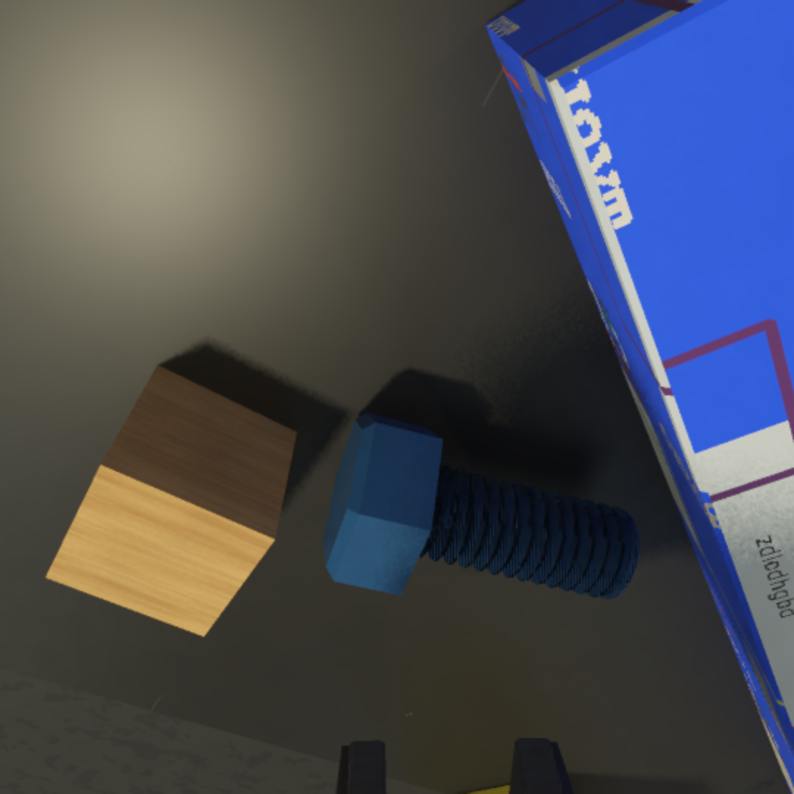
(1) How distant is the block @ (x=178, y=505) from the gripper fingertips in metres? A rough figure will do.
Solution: It's 0.07 m.
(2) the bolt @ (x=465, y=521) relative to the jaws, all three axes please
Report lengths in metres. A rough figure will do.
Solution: It needs 0.00 m right, 0.03 m up and 0.03 m forward.
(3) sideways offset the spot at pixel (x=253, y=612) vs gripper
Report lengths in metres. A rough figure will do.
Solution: Best guess: 0.05 m left.
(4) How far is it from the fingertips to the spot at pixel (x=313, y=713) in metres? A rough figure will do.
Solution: About 0.10 m straight-line.
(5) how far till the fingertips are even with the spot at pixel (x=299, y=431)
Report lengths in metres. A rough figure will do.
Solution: That'd be 0.05 m.
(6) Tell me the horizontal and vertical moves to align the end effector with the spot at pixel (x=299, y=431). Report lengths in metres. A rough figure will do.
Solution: 0.03 m left and 0.04 m up, then it's aligned.
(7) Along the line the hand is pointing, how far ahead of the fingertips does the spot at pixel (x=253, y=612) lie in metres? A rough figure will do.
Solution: 0.06 m in the pointing direction.
